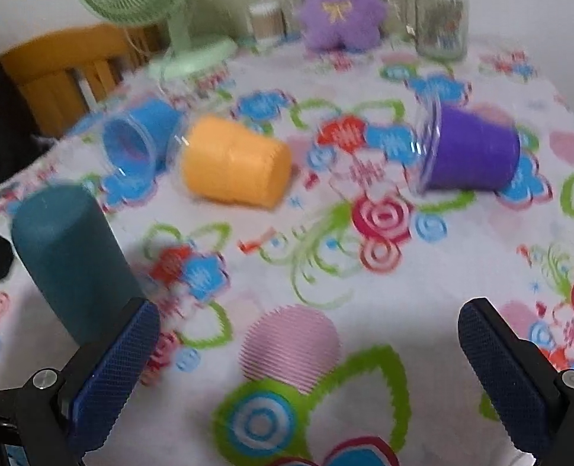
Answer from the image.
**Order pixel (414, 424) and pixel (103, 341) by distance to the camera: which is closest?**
Pixel (103, 341).

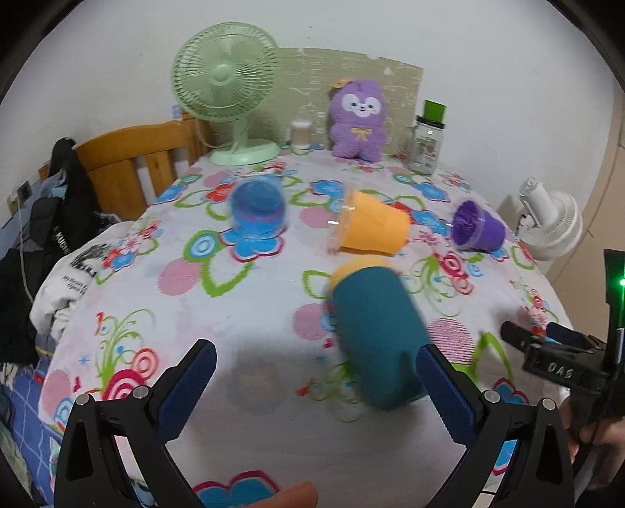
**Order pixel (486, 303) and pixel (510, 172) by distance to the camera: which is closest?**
Pixel (486, 303).

